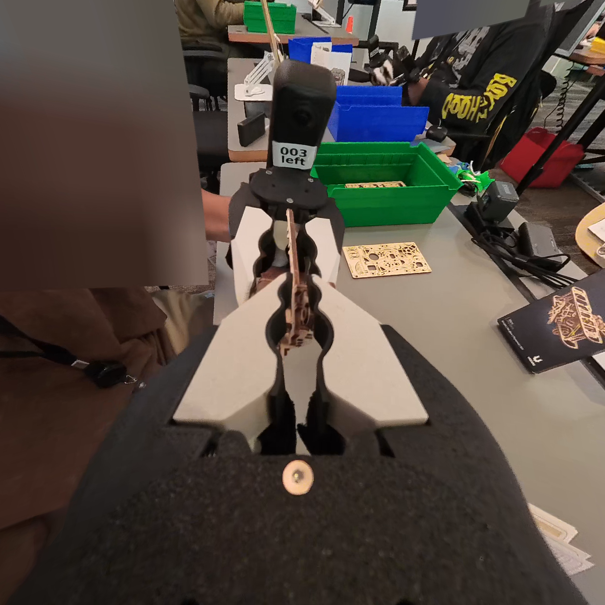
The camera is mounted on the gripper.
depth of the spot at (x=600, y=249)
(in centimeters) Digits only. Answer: 37.6
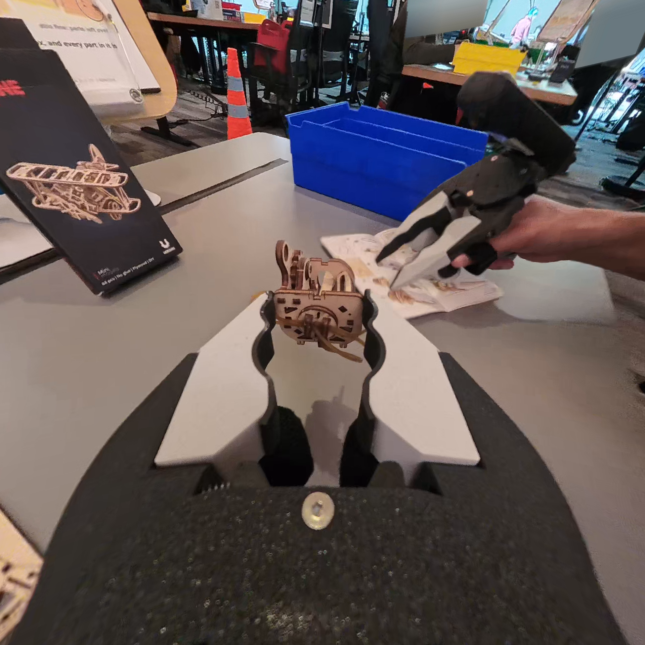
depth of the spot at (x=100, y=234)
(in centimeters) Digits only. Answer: 25.2
